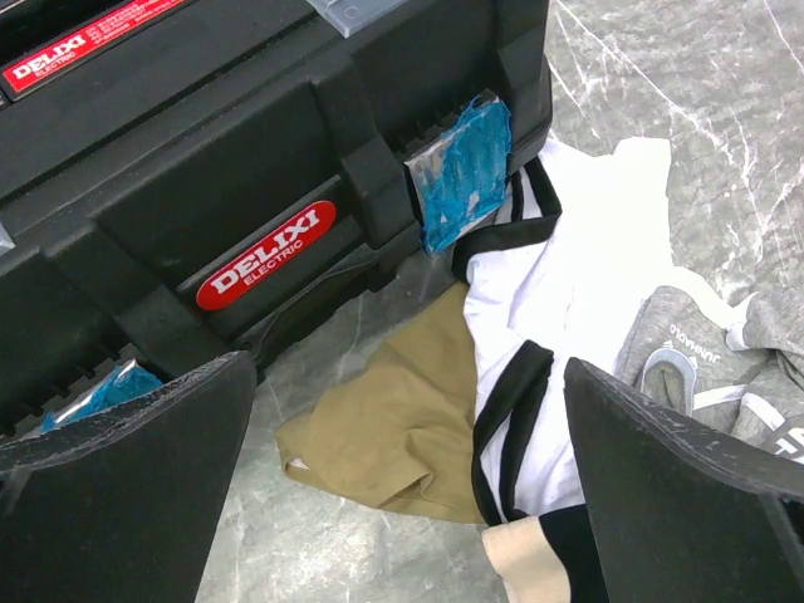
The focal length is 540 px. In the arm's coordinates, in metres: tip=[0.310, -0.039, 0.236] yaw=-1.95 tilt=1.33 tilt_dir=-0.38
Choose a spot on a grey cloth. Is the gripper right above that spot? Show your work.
Grey cloth: at (776, 354)
Spot straight below the gripper: (428, 474)
Gap right in the image ≈ 0.228 m
Gap up in the image ≈ 0.075 m
Image right, in the arm's axes = (cos(yaw), sin(yaw)) = (cos(-1.95), sin(-1.95)) = (-0.370, -0.929)
Image up, in the arm's axes = (-sin(yaw), cos(yaw)) = (0.929, -0.370)
Move = gap right × image right + gap up × image up = 0.228 × (-0.370, -0.929) + 0.075 × (0.929, -0.370) = (-0.015, -0.240) m
Goal = tip + move = (0.310, -0.039) + (-0.015, -0.240) = (0.295, -0.279) m
Distance to move = √((-0.015)² + (-0.240)²) = 0.240 m
Lined up (within 0.02 m)? 0.240 ≥ 0.02, so no
